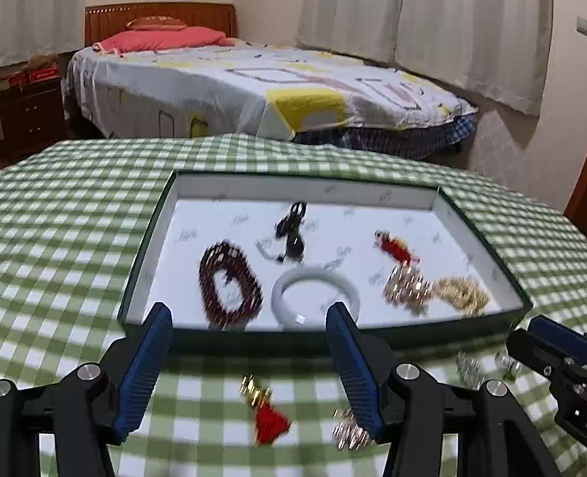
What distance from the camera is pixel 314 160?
0.454 metres

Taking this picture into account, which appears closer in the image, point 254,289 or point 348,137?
point 254,289

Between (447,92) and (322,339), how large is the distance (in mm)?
1711

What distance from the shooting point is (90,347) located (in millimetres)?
179

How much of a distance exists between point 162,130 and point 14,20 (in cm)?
179.3

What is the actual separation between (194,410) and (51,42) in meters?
2.450

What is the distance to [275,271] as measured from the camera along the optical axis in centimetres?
27.2

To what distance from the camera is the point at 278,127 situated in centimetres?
58.1

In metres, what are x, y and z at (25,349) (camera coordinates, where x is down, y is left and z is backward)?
(0.083, 0.189, -0.159)

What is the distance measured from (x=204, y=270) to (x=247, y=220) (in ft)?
0.309

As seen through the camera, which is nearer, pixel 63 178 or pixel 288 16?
pixel 63 178

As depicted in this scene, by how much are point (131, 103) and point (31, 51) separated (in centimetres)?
144.1

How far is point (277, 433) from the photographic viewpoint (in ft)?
0.517

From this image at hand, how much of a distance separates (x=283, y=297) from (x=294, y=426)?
106 millimetres

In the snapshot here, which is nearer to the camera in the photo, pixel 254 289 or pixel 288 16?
pixel 254 289

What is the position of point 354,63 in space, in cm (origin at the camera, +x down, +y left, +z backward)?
(-97.0, -37.2, -158.9)

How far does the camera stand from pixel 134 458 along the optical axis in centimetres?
12.9

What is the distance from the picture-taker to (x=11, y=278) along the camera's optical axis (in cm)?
20.4

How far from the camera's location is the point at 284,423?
16.1cm

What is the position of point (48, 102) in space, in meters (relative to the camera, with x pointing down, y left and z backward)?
(-0.855, 1.498, -1.421)

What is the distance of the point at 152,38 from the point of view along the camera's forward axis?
1.608 meters

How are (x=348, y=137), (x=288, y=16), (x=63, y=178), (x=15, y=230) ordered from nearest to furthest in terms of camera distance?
(x=15, y=230)
(x=63, y=178)
(x=348, y=137)
(x=288, y=16)

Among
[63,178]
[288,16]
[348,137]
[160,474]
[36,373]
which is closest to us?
[160,474]
